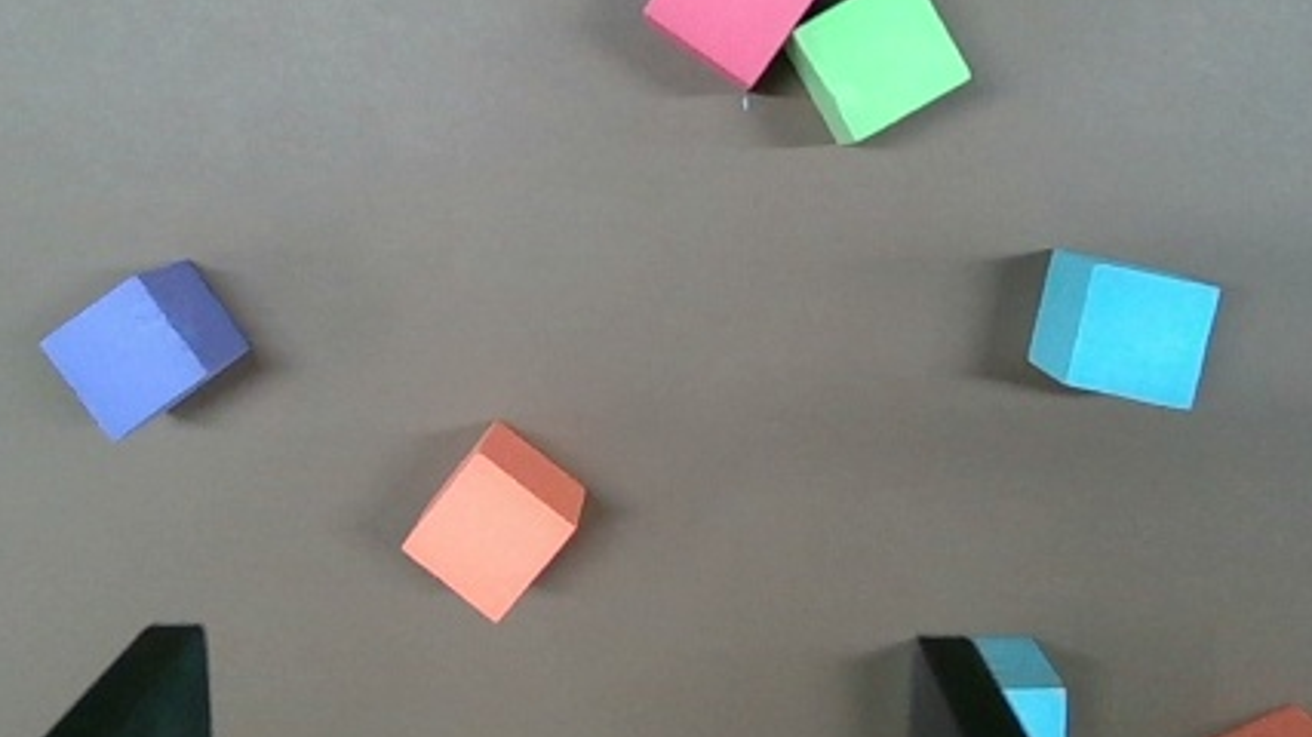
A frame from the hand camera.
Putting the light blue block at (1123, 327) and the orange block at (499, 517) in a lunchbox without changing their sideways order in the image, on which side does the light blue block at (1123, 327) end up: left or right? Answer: right
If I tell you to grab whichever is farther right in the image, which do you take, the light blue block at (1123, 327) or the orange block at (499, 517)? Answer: the light blue block
